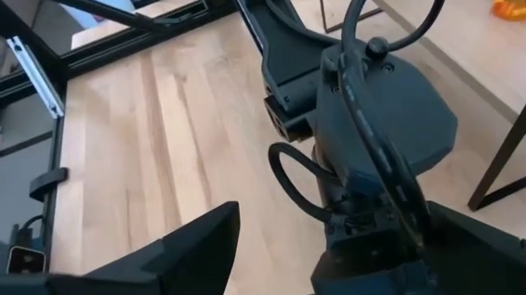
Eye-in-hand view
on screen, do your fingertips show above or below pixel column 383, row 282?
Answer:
In the photo, the fingertips are above pixel column 383, row 282.
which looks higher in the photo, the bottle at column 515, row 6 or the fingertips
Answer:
The bottle at column 515, row 6 is higher in the photo.
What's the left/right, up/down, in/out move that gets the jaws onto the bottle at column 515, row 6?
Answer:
The bottle at column 515, row 6 is 7.3 in to the right, 3.6 in up and 8.2 in forward.
